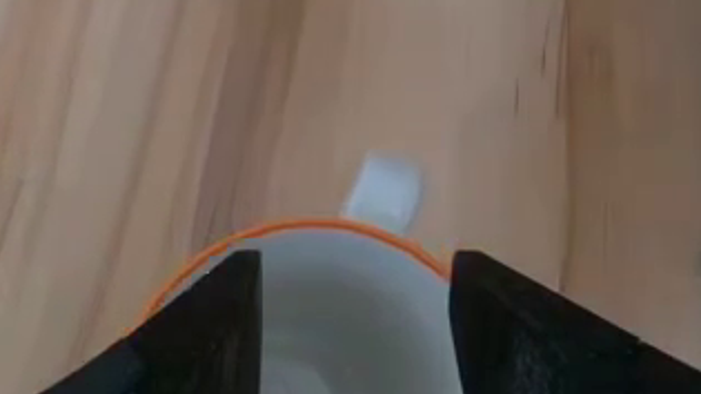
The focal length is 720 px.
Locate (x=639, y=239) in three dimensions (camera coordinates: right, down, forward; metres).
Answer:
(0.112, 0.016, 0.289)

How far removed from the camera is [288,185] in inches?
10.88

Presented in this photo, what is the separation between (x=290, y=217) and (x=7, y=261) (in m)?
0.104

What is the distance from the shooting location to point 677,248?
0.291 metres

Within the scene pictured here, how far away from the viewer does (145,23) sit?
0.944 ft

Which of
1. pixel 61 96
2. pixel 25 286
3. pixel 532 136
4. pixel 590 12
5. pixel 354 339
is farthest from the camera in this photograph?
pixel 590 12

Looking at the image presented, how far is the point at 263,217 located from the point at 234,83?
2.23 inches

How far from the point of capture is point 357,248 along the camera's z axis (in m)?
0.164

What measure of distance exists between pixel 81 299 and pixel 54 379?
1.12 inches

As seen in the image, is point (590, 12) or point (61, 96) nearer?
point (61, 96)

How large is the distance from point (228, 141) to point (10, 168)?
83mm

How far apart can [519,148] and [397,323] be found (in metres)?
0.150

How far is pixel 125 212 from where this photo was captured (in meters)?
0.265

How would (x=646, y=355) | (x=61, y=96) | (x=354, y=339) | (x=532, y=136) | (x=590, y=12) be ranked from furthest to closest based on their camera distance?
(x=590, y=12)
(x=532, y=136)
(x=61, y=96)
(x=354, y=339)
(x=646, y=355)

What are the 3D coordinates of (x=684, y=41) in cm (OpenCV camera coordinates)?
(14.4, -6.8, 31.9)

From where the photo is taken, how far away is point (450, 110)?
11.60 inches

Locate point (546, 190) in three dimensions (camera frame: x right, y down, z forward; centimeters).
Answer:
(7.7, -0.3, 29.0)

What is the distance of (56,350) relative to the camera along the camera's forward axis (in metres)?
0.248

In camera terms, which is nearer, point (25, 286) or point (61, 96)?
point (25, 286)

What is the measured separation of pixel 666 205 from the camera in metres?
0.295

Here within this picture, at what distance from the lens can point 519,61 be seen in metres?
0.305

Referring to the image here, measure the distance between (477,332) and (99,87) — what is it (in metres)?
0.224

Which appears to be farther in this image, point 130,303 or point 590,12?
point 590,12
